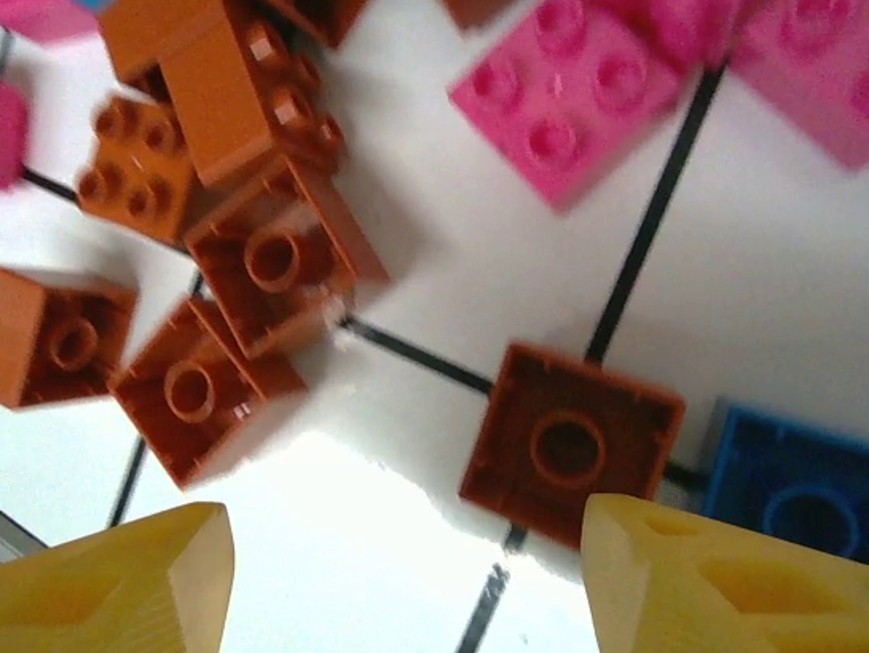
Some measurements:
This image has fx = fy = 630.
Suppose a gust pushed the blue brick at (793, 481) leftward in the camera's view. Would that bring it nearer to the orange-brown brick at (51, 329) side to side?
Yes.

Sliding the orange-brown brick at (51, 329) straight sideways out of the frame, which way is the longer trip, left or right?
Right.

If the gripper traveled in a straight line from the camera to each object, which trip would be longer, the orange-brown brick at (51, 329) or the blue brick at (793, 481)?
The orange-brown brick.

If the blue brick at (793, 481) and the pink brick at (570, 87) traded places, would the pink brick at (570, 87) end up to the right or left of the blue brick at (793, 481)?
Right.

